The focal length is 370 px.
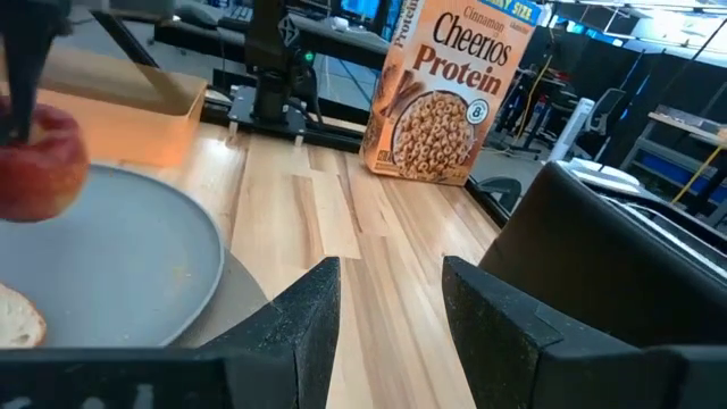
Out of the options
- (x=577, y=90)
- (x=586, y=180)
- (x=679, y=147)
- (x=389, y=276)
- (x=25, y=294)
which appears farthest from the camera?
(x=577, y=90)

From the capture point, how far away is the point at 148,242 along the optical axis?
0.315 meters

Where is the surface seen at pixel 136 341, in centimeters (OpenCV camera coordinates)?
(-14.4, 8.6, 23.6)

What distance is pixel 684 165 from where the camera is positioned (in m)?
3.485

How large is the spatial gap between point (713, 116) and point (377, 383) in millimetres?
5035

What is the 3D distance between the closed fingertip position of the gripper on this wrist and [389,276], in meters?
0.285

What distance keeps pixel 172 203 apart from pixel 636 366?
38.4cm

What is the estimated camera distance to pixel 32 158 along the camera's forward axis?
23.1 cm

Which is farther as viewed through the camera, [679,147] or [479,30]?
[679,147]

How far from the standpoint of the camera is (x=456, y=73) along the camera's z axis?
55.5 cm

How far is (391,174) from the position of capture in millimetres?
605

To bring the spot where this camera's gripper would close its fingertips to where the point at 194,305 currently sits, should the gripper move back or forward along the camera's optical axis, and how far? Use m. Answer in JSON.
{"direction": "forward", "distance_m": 0.162}

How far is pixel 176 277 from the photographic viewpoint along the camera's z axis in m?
0.293

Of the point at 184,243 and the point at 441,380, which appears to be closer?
the point at 441,380

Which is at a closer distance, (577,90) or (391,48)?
(391,48)

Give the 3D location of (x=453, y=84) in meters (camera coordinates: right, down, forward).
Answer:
(0.143, -0.188, 0.565)

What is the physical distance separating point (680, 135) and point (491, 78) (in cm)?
426.3

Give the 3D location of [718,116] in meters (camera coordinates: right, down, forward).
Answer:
(3.578, -0.907, 3.663)

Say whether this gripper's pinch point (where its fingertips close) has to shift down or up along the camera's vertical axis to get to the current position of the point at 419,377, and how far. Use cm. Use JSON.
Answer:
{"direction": "down", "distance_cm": 11.5}

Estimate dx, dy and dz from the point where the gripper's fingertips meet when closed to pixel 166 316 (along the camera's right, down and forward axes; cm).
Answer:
(-14.7, 5.8, 15.0)

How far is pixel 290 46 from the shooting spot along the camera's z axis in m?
0.552

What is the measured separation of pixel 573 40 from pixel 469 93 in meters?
4.203

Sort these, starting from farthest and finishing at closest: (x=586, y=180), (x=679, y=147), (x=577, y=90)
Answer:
1. (x=577, y=90)
2. (x=679, y=147)
3. (x=586, y=180)

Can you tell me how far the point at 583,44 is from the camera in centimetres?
385.2

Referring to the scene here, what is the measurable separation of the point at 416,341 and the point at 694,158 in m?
4.446

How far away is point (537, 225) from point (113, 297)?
34.8 cm

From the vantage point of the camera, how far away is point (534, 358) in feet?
0.208
